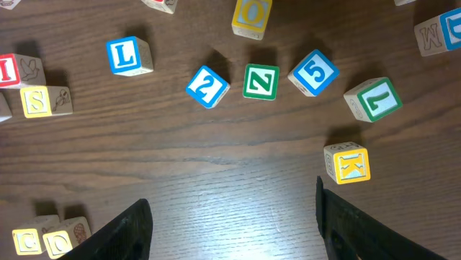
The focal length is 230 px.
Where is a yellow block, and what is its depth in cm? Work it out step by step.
Pixel: (34, 94)
Opposite edges: (33, 87), (38, 117)
Apparent size = √((38 − 33)² + (117 − 87)²) = 30 px
Physical size ≈ 3.0 cm
Distance = focal length × physical size ÷ apparent size = 230 × 3.0 ÷ 30 = 23.0 cm
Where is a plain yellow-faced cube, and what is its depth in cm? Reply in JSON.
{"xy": [27, 234], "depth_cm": 25.4}
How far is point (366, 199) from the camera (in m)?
0.245
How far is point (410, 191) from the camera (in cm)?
24.0
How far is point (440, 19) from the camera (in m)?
0.191
